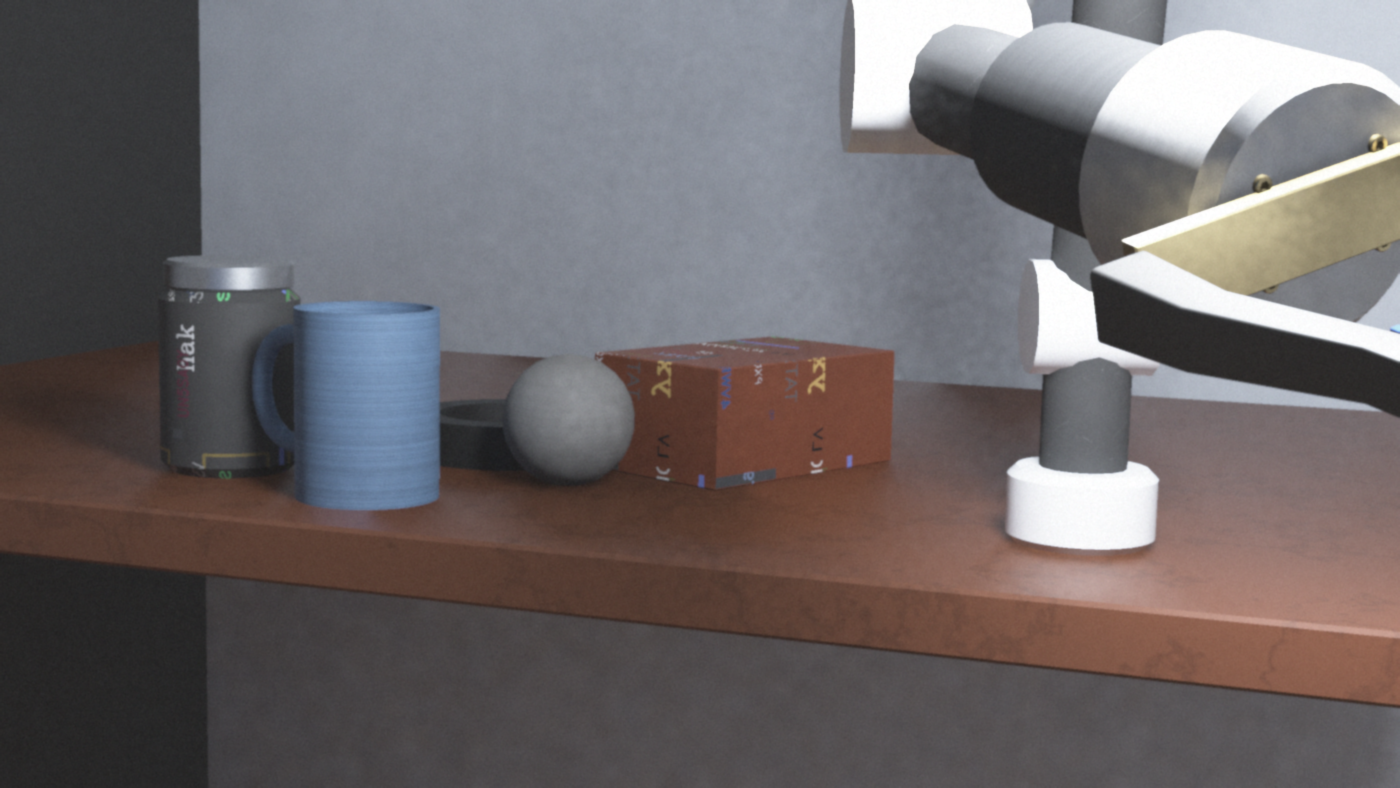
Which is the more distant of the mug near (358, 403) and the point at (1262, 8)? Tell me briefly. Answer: The point at (1262, 8), by depth.
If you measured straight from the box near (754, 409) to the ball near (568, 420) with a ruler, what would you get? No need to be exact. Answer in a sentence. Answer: It's about 11 centimetres.
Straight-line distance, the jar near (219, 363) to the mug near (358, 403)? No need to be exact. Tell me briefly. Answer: Around 11 centimetres.
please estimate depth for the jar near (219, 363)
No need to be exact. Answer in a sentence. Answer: That's 100 centimetres.
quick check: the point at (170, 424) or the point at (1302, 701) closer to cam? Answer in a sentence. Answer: The point at (170, 424) is closer to the camera.
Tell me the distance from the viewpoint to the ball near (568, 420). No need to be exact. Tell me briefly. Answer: 98 centimetres.
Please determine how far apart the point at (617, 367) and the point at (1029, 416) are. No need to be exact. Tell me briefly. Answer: Straight line: 37 centimetres.
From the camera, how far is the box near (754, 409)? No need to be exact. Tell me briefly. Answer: Close to 102 centimetres.
